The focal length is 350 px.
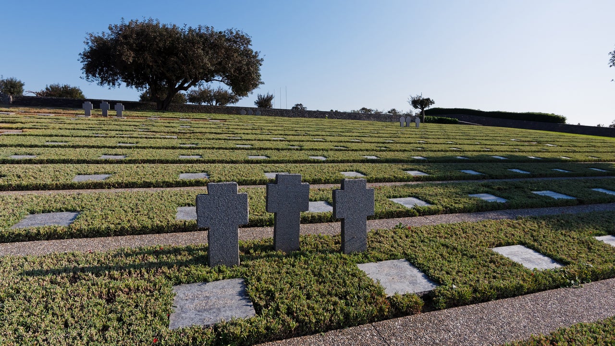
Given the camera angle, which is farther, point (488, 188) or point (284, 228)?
point (488, 188)

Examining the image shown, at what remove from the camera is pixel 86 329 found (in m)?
2.35

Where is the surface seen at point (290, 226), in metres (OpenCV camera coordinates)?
(-0.18, 0.56, 3.67)

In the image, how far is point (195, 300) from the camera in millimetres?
2773

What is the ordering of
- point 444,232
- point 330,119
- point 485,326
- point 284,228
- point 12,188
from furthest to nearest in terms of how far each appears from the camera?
point 330,119, point 12,188, point 444,232, point 284,228, point 485,326

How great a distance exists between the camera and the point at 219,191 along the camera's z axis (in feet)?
10.5

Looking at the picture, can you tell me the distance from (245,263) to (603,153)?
18.5 metres

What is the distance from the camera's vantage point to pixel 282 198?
11.6 feet

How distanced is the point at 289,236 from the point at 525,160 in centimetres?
1147

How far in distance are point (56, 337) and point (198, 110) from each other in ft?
103

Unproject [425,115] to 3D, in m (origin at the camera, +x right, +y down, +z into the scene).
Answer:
(15.11, -7.36, 44.47)

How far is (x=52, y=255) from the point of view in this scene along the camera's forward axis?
11.2 ft

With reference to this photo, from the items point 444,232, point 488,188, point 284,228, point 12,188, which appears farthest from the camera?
point 488,188

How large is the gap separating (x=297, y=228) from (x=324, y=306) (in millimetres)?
1093

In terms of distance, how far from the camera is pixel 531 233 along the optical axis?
4.55 meters

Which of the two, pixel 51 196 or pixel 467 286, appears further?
pixel 51 196

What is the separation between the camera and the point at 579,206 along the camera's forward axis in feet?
20.7

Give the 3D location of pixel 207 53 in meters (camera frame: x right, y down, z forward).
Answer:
(-8.47, -10.15, 29.50)

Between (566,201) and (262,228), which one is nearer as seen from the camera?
(262,228)

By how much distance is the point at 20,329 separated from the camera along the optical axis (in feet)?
7.54

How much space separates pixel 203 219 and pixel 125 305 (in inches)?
35.4

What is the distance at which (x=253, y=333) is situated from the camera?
2416 millimetres

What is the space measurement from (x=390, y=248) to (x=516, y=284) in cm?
123
